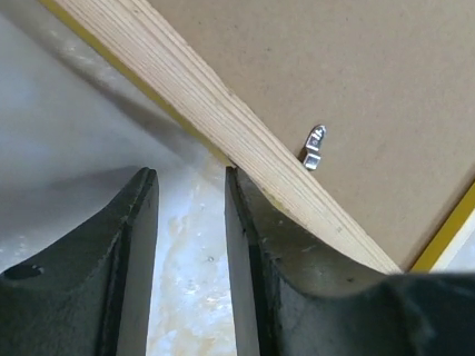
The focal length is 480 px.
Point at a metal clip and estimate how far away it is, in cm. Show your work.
Pixel: (315, 139)
Endpoints: (305, 168), (322, 126)
Apparent size = sqrt((322 - 305)^2 + (168 - 126)^2) = 45 px
Actual size ≈ 1.8 cm
Depth = focal length * actual size / apparent size = 480 * 1.8 / 45 = 19.2 cm
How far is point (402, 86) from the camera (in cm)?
20.4
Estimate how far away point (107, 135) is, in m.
0.140
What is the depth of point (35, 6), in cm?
11.8
